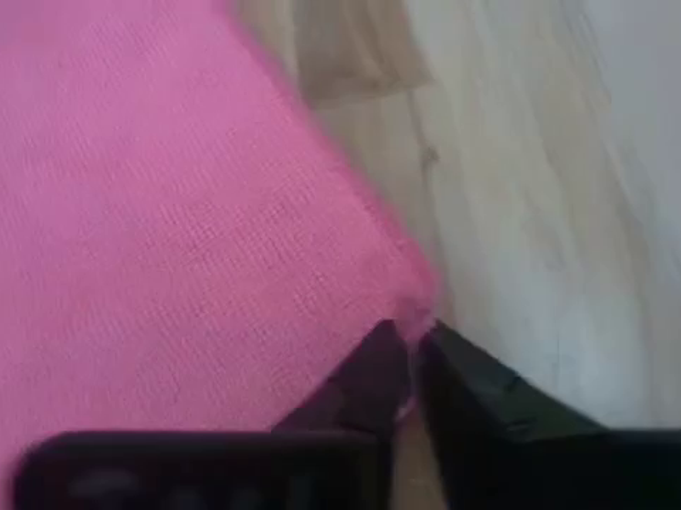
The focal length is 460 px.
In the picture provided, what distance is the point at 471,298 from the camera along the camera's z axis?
11.0cm

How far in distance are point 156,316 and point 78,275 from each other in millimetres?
28

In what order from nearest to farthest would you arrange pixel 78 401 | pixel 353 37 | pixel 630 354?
pixel 630 354
pixel 78 401
pixel 353 37

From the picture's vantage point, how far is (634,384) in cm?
9.7

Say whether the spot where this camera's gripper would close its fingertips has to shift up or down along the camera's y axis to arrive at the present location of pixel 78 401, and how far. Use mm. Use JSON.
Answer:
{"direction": "down", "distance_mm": 19}

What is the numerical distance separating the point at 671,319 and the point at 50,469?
0.378ft

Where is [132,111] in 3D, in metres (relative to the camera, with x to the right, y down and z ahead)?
(-0.063, -0.044, 0.144)

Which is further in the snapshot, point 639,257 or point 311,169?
point 311,169

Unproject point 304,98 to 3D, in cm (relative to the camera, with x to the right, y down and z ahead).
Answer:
(-1.1, -4.7, 13.9)

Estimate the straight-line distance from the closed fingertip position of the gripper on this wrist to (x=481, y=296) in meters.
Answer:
0.02

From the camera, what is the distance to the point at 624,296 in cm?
10.3

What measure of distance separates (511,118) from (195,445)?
0.382 feet

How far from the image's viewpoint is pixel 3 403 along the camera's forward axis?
0.413 ft

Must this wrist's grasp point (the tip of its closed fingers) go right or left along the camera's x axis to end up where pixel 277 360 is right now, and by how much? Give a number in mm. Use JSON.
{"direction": "left", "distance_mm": 32}

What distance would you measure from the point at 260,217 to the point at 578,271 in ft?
0.27

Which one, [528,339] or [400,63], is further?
[400,63]

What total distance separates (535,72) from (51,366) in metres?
0.15

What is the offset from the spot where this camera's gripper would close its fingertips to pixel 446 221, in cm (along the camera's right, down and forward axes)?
(1.1, -2.8, 0.9)

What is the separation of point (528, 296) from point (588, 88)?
0.199ft

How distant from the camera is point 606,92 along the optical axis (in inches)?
4.68

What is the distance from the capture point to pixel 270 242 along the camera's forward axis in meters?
0.12

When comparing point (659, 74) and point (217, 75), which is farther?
point (217, 75)

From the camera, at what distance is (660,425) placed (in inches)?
3.67

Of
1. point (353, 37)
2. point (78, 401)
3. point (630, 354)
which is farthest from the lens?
point (353, 37)

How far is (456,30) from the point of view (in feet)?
0.45

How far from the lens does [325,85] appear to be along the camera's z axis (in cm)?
13.9

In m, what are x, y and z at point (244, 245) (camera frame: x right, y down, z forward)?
(-0.026, -0.002, 0.126)
